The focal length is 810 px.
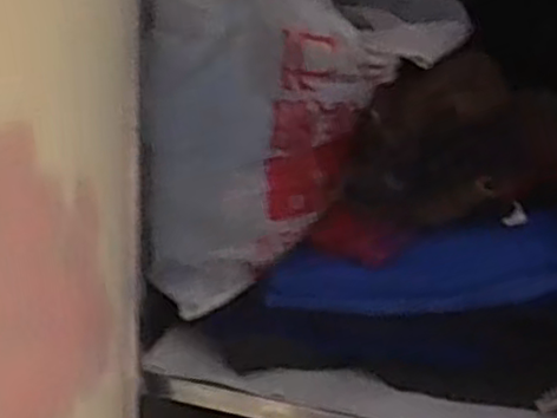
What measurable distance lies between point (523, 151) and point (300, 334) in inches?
8.63

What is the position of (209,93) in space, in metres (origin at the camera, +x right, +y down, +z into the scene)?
(-0.049, -0.081, 0.563)

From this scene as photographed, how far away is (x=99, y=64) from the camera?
45.8 cm

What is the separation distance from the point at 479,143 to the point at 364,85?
0.096 meters

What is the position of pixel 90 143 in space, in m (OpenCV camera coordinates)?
(-0.107, -0.038, 0.457)

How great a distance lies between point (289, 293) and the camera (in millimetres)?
612

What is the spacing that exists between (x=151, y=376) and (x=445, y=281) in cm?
23.4

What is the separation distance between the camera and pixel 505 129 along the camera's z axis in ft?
2.000

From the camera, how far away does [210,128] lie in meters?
0.569

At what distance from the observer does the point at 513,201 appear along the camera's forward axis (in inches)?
23.51

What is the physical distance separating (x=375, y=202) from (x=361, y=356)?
0.387ft

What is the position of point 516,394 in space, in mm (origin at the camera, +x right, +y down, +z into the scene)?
(168, 131, 589)

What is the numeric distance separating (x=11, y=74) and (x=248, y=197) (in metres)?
0.255

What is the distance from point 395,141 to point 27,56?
0.329 metres

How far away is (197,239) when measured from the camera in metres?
0.598

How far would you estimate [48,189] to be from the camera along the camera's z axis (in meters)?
0.407

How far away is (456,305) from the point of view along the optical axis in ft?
1.916

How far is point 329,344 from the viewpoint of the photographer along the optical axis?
63.2cm
